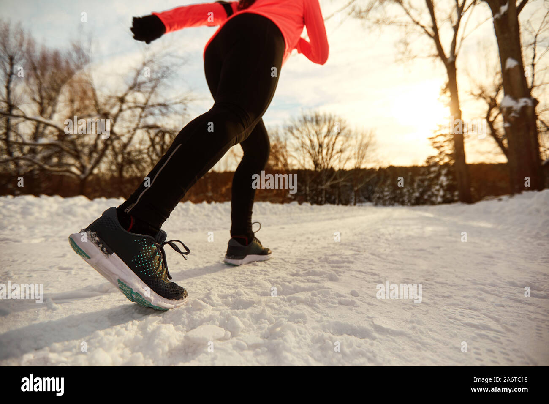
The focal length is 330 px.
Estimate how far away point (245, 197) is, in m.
1.375
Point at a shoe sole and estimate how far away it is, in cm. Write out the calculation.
Position in the image: (120, 274)
Edge pixels: (69, 237), (169, 309)
Apparent size = sqrt((169 - 69)**2 + (309 - 237)**2) = 123 px
Real size ~ 27.4 cm
Distance from the camera = focal length * real size / apparent size = 330 * 27.4 / 123 = 73.5 cm
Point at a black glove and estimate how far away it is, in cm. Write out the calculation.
Position in the image: (148, 28)
Edge pixels: (129, 28), (165, 27)
Apparent size = sqrt((165 - 129)**2 + (28 - 27)**2) = 36 px
Real size ~ 11.3 cm
Distance from the camera = focal length * real size / apparent size = 330 * 11.3 / 36 = 103.6 cm
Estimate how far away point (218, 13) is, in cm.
117.5
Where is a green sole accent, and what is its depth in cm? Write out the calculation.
Position in the image: (137, 297)
Edge pixels: (118, 283), (167, 310)
Apparent size = sqrt((167 - 118)**2 + (310 - 283)**2) = 56 px
Real size ~ 12.7 cm
Distance from the camera = focal length * real size / apparent size = 330 * 12.7 / 56 = 74.8 cm
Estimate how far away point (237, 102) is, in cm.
90.1
